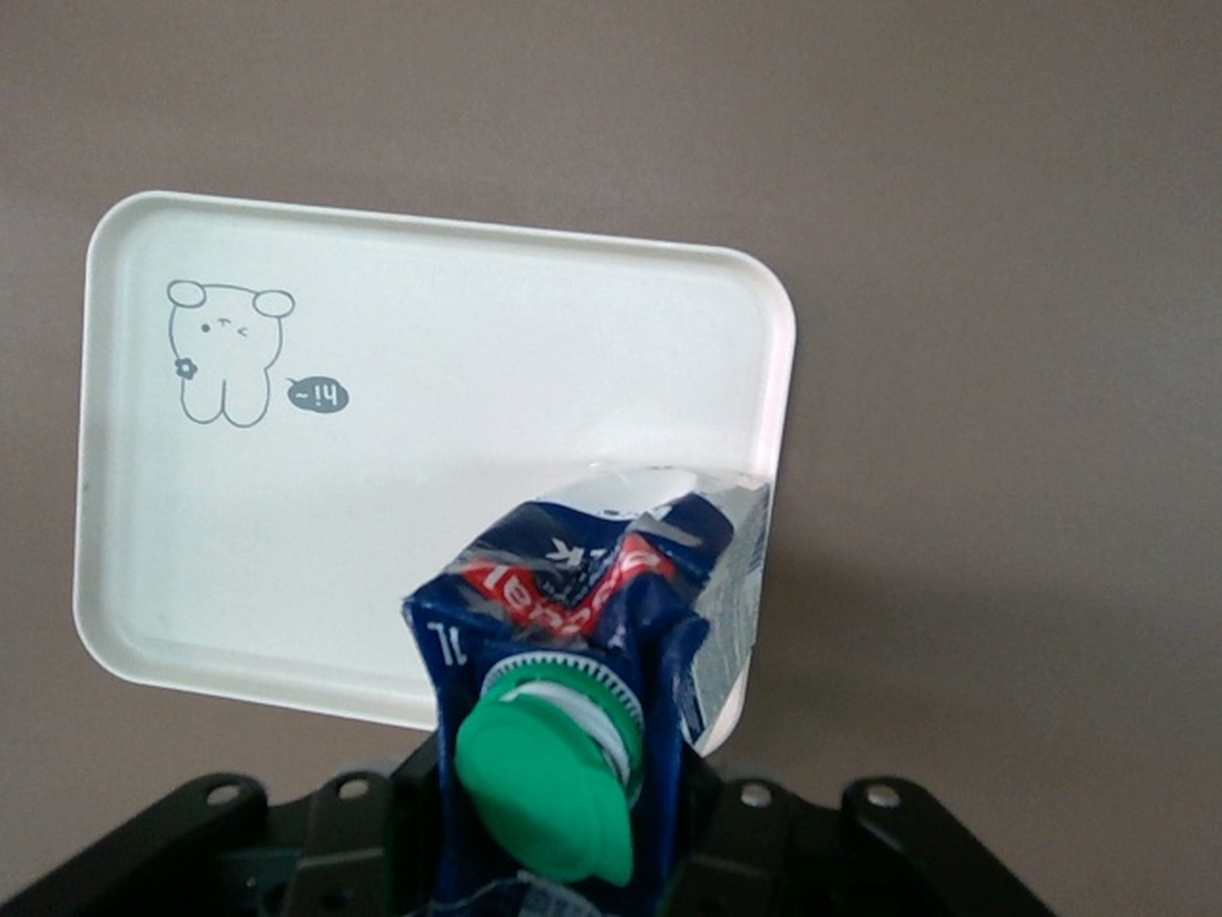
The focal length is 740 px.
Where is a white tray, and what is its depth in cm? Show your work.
Pixel: (260, 524)
Endpoints: (399, 723), (448, 223)
Apparent span = sqrt((448 - 399)^2 + (723 - 223)^2) = 502 px
Physical span ≈ 22.5 cm
Distance = focal length * physical span / apparent span = 740 * 22.5 / 502 = 33.2 cm
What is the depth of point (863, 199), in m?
0.303
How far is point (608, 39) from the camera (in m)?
0.308
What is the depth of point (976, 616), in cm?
31.2
